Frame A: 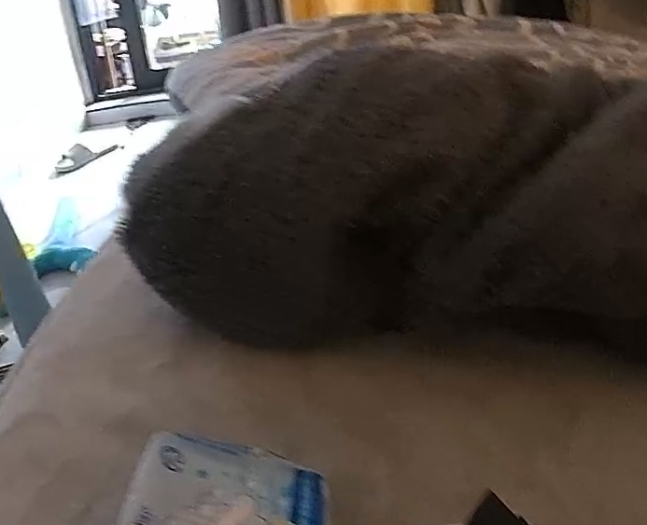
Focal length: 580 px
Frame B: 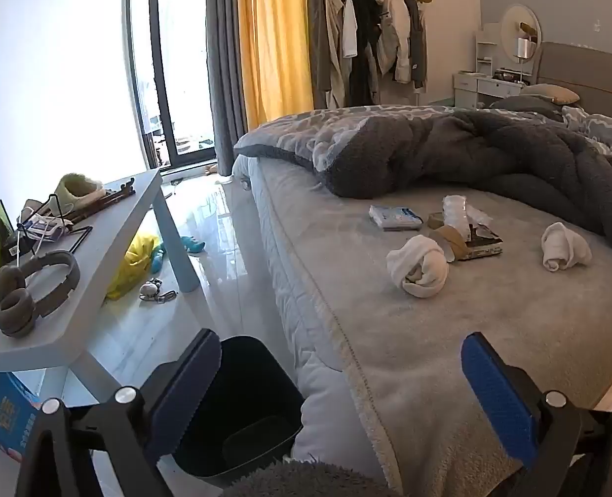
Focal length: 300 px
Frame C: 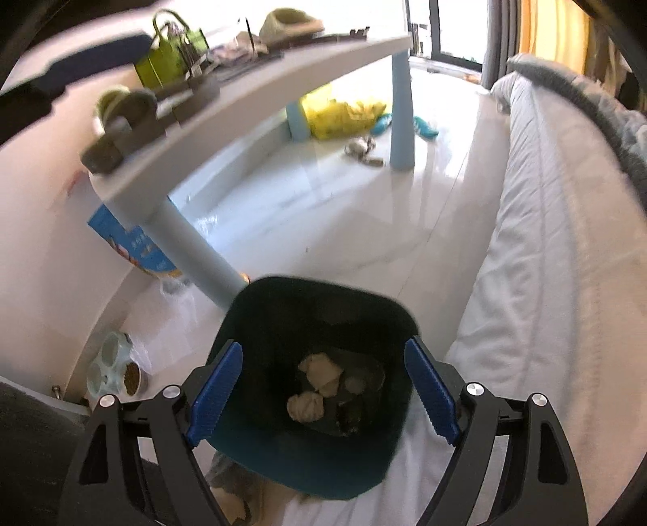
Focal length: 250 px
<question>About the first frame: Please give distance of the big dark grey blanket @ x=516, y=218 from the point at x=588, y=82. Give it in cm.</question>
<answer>11.9</answer>
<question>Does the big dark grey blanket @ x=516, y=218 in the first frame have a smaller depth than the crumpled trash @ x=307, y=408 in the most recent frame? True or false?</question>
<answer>true</answer>
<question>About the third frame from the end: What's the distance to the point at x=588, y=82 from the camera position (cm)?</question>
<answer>28.8</answer>
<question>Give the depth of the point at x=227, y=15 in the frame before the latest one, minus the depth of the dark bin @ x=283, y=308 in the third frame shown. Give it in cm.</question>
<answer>117.4</answer>
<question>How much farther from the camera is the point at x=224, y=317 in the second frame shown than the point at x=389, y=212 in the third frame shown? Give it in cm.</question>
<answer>28.4</answer>
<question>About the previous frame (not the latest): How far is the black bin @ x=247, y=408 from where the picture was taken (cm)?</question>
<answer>60.7</answer>
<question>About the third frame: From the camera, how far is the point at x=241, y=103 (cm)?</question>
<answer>21.6</answer>
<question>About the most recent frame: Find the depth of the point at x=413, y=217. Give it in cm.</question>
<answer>65.6</answer>
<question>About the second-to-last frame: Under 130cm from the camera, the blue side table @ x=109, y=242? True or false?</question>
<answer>true</answer>
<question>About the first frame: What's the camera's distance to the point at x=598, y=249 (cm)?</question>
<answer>23.0</answer>
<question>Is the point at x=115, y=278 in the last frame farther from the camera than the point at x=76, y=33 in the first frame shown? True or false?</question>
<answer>false</answer>
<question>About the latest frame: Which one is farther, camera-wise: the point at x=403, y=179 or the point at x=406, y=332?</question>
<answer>point at x=403, y=179</answer>
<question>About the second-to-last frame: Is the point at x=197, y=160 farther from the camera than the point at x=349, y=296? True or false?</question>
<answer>true</answer>
